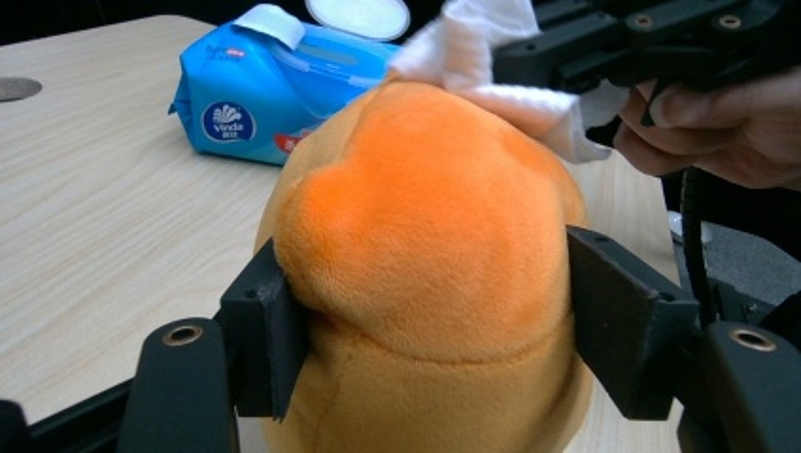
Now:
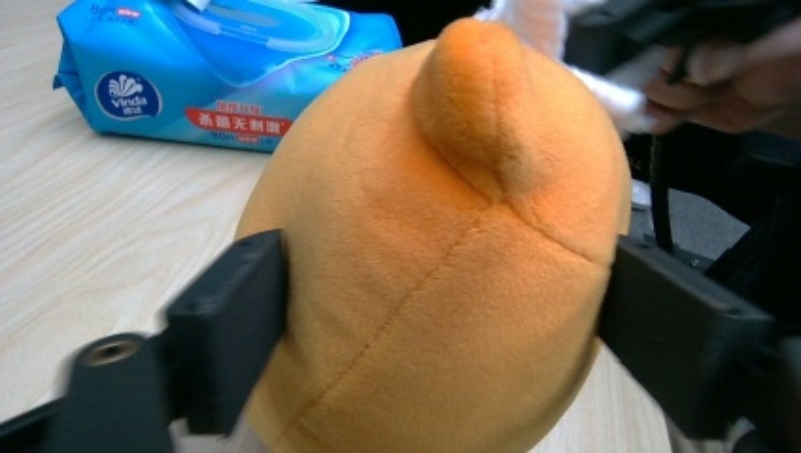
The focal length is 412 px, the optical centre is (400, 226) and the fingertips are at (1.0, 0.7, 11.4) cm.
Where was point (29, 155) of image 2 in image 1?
[144, 169]
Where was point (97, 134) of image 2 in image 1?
[196, 153]
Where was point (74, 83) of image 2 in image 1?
[185, 110]
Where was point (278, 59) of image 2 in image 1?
[358, 94]
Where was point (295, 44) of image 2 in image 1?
[372, 81]
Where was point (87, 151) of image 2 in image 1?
[189, 168]
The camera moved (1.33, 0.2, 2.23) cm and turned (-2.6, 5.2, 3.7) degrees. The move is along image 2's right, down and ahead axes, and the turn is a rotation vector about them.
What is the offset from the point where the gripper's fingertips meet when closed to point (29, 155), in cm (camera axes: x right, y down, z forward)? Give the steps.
In image 1: (144, 169)
Lens distortion: small
With the camera's turn undone = (144, 169) rotated by (2.6, -5.2, -3.7) degrees = (83, 165)
Parallax in x = 83 - 29 = 54 px
Pixels from centre = 83 - 400 = -317 px
Depth = (focal length × move right - pixels from centre × move ahead) / parallax = (412 × 1.33 - (-317) × 2.23) / 54 = (547.96 - (-706.91)) / 54 = 1254.87 / 54 = 23.2 cm
Right of the camera ≈ -21.2 cm
Down from the camera ≈ -4.1 cm
Offset = (right, down, depth) - fingertips = (-21.2, -4.1, 23.2) - (1.0, 0.7, 11.4) = (-22.2, -4.8, 11.8) cm
Between the fingers? no
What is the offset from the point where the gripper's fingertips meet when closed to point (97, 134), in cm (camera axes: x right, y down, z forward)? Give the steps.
In image 1: (196, 153)
Lens distortion: small
With the camera's turn undone = (196, 153) rotated by (2.6, -5.2, -3.7) degrees = (140, 145)
Parallax in x = 140 - 97 = 43 px
Pixels from centre = 140 - 400 = -260 px
Depth = (focal length × move right - pixels from centre × move ahead) / parallax = (412 × 1.33 - (-260) × 2.23) / 43 = (547.96 - (-579.8)) / 43 = 1127.76 / 43 = 26.2 cm
Right of the camera ≈ -19.5 cm
Down from the camera ≈ -6.0 cm
Offset = (right, down, depth) - fingertips = (-19.5, -6.0, 26.2) - (1.0, 0.7, 11.4) = (-20.5, -6.7, 14.8) cm
Between the fingers? no
